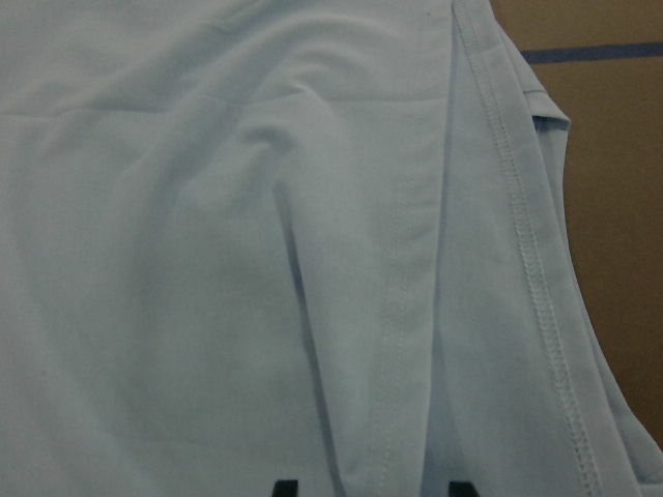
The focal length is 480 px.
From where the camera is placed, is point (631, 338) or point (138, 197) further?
point (138, 197)

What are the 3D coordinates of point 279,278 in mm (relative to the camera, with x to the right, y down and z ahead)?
(-24, 14, 215)

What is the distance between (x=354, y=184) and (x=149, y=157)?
0.358 feet

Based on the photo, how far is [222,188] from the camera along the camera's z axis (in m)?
0.238

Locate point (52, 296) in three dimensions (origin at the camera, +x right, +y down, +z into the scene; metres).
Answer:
(-0.130, 0.023, 0.221)

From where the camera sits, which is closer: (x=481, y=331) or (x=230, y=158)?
(x=481, y=331)

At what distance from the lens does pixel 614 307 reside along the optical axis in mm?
198

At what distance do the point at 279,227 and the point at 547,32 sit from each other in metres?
0.187

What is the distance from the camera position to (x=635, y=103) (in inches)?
9.48

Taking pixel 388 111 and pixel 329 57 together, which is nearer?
pixel 388 111

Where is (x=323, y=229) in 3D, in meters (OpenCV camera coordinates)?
(-0.004, -0.008, 0.223)

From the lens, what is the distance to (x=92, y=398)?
0.655ft

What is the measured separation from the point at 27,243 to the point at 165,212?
0.227ft

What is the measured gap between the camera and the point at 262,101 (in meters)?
0.261

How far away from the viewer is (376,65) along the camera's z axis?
0.265 metres

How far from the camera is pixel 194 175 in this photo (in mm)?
244

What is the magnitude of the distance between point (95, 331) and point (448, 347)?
0.153 metres

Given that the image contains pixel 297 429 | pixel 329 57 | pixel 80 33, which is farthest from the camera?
pixel 80 33

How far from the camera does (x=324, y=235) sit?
222 mm

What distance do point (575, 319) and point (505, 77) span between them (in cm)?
13.1

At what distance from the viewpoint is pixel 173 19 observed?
0.297 metres

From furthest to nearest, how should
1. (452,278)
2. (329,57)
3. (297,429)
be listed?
1. (329,57)
2. (452,278)
3. (297,429)

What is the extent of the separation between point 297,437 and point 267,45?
0.215 metres
